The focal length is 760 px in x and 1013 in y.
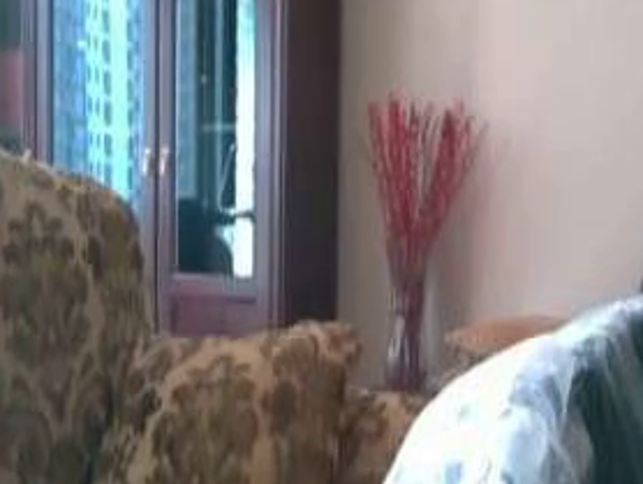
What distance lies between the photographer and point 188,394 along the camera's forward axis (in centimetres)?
125.8

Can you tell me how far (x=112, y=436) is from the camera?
129.9 cm

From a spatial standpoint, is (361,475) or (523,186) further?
(523,186)

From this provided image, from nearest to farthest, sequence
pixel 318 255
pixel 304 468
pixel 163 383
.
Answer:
pixel 304 468, pixel 163 383, pixel 318 255

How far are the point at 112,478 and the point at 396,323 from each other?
4.541 ft

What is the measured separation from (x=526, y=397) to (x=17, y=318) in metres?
1.16

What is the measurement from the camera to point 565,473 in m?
0.21

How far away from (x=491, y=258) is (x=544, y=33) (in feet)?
1.99

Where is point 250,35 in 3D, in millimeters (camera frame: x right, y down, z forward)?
(-220, -511, 2612)

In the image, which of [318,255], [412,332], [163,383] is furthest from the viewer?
[318,255]

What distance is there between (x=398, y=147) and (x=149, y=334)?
1.23m

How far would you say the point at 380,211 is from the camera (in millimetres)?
2777

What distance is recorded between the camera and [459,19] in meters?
2.67

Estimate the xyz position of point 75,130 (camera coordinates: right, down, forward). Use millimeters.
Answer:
(-874, -297, 2947)

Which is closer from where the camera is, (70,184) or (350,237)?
(70,184)

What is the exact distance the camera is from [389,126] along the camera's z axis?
2499 mm

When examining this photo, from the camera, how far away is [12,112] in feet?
10.25

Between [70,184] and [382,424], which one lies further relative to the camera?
[70,184]

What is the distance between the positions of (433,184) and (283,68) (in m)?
0.57

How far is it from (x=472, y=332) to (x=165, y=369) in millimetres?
1071

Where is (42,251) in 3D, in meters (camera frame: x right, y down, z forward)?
(-0.445, 0.014, 1.322)

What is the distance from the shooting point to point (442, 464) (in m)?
0.22

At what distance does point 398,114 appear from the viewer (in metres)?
2.50
